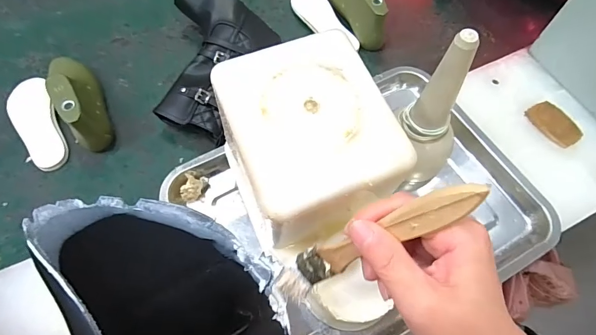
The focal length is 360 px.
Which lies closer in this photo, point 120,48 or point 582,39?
point 582,39

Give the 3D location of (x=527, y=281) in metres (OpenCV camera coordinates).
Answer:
(0.643, 0.320, 1.012)

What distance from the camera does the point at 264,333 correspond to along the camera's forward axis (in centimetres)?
23.0

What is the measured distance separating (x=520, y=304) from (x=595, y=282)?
0.420m

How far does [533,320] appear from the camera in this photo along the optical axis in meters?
1.214

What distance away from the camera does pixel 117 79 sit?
1.893 feet

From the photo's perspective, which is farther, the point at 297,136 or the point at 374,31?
the point at 374,31

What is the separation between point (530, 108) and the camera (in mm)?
507

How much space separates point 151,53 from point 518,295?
109.4cm

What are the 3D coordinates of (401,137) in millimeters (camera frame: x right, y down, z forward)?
(81, -23, 282)

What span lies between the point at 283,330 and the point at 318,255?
53 millimetres

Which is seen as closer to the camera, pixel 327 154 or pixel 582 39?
pixel 327 154

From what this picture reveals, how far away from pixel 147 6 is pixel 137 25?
0.180 feet

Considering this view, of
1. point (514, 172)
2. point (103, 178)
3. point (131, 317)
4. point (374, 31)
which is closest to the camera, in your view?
point (131, 317)

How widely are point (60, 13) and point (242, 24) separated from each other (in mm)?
368

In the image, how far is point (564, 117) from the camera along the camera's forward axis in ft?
1.612

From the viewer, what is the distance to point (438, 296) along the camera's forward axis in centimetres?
17.9

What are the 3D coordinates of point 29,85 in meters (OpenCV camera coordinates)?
(-0.418, -0.128, 0.562)

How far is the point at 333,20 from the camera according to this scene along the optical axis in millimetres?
636

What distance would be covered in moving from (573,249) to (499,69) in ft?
3.342

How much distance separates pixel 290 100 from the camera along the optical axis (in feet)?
0.960

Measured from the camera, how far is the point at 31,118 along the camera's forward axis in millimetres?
533

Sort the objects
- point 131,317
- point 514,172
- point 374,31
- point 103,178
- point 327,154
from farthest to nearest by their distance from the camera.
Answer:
1. point 374,31
2. point 103,178
3. point 514,172
4. point 327,154
5. point 131,317
